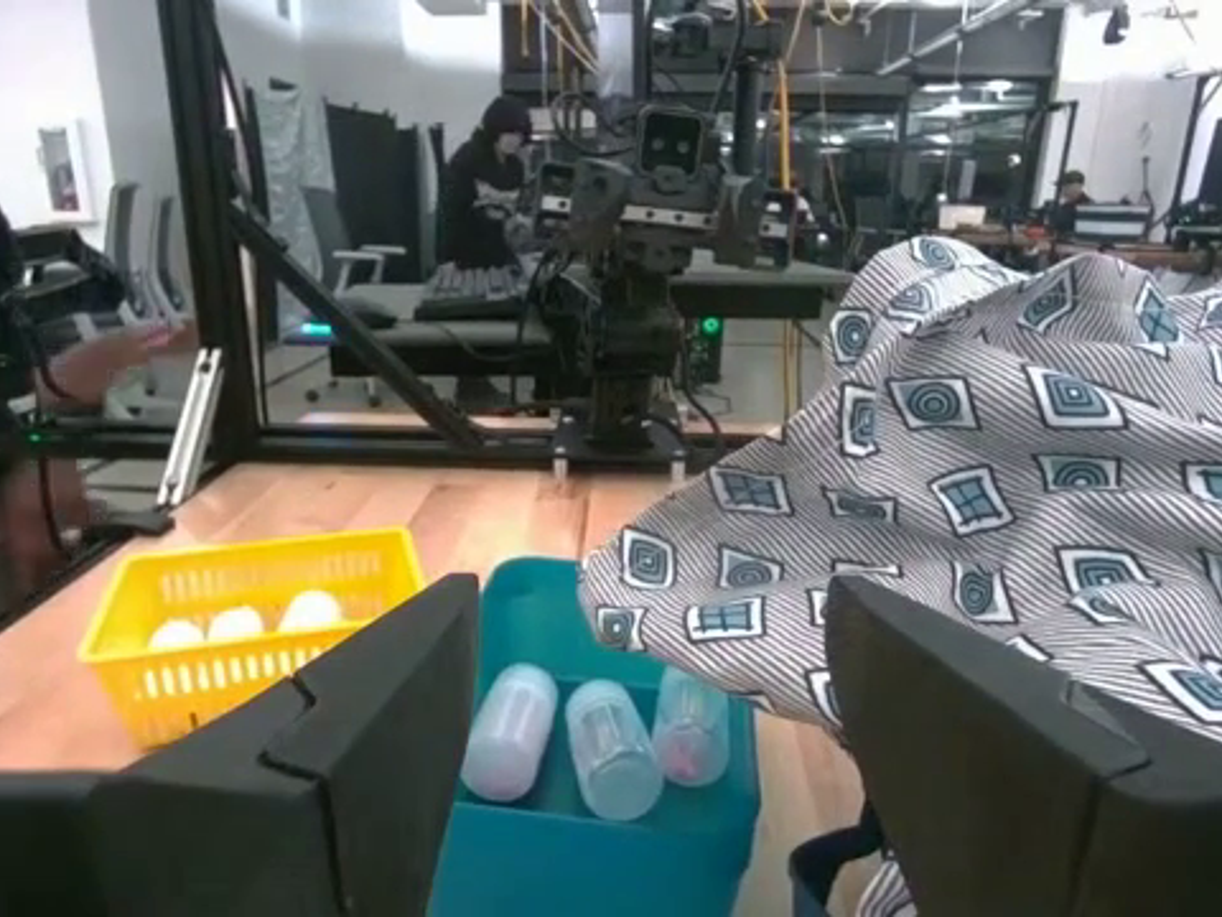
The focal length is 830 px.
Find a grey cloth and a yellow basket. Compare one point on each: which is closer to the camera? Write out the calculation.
Grey cloth: pixel (1090, 454), depth: about 20.1 cm
Yellow basket: pixel (174, 689), depth: about 37.1 cm
Comparison: 20.1 < 37.1
Closer to the camera: grey cloth
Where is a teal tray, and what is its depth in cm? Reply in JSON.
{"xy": [540, 862], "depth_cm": 26.5}
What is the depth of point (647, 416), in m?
0.774
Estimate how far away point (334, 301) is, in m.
0.742
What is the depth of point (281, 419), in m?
0.829
